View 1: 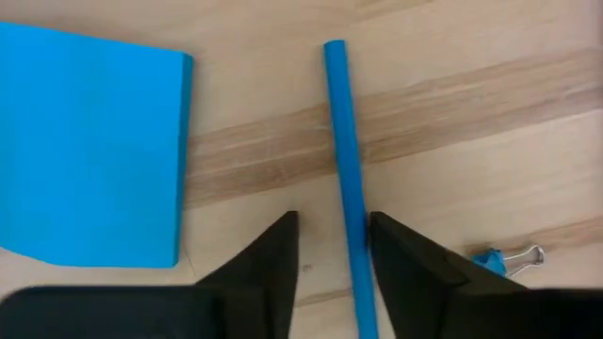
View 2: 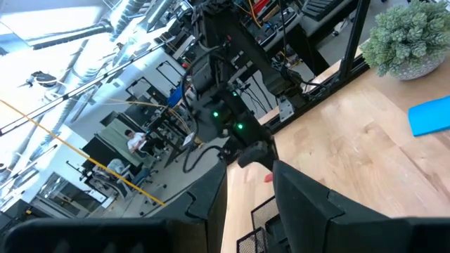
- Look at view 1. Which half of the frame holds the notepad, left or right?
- left
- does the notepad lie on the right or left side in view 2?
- right
